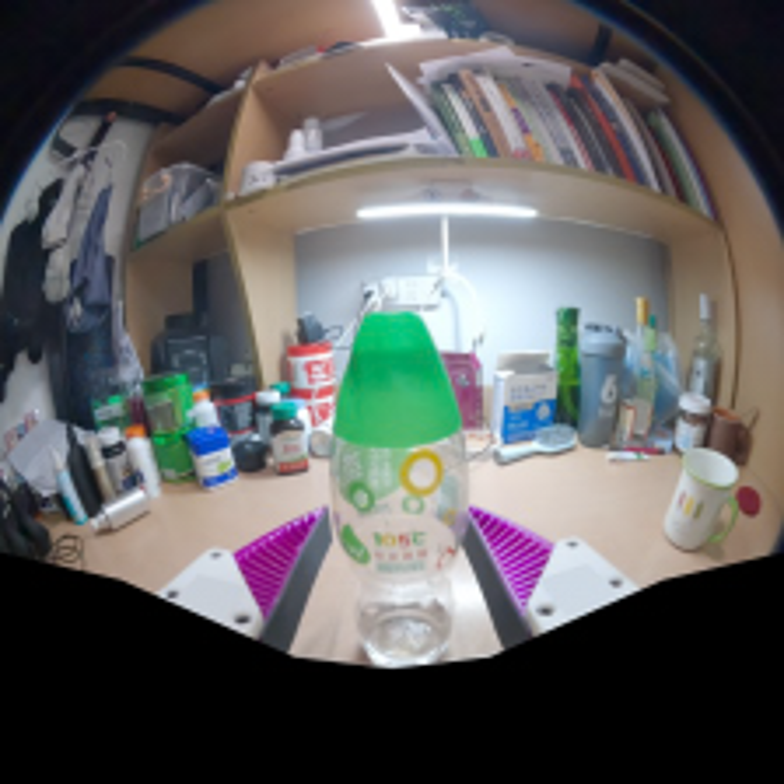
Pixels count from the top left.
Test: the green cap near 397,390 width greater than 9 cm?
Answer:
no
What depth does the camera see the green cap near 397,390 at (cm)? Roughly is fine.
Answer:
It's about 11 cm away.
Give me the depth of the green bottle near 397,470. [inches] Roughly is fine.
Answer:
Somewhere near 4 in.
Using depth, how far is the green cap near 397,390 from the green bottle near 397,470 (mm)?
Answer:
It comes to 29 mm.
